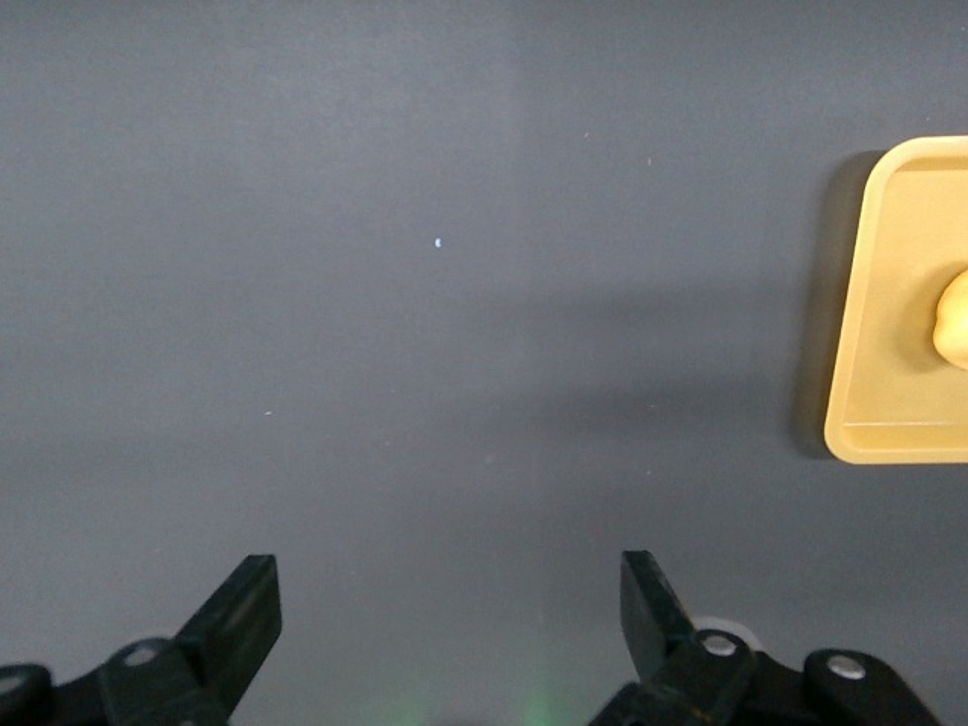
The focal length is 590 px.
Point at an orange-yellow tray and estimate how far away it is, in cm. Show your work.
Location: (899, 397)
Opposite edges: (896, 147), (896, 462)
Size in pixels = 462 − 147 = 315 px
True size ≈ 25.9 cm
Depth = focal length × true size / size in pixels = 590 × 25.9 / 315 = 48.5 cm
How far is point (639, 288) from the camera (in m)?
0.49
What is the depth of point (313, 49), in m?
0.44
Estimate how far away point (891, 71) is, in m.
0.43
